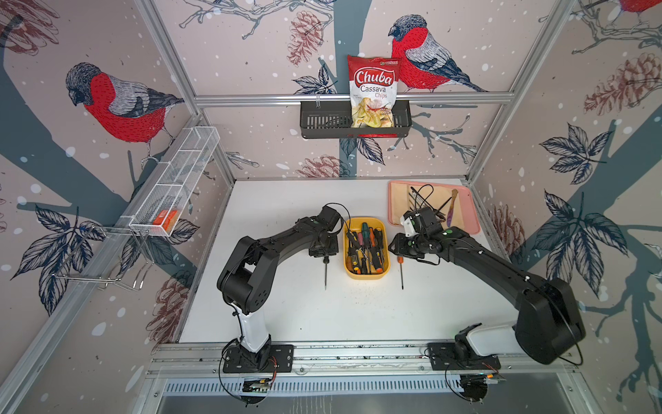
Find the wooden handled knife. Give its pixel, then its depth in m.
(455, 191), 1.164 m
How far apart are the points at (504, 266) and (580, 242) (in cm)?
41.7
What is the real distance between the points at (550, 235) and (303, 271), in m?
0.839
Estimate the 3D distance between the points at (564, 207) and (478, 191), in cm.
46.8
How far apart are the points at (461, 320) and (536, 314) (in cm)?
45.9
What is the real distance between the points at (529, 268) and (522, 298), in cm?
60.5
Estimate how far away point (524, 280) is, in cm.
46.4
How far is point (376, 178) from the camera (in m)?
1.264
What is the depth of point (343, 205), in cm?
81.6
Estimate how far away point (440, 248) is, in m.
0.613
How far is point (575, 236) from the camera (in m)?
0.728
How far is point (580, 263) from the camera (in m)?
0.718
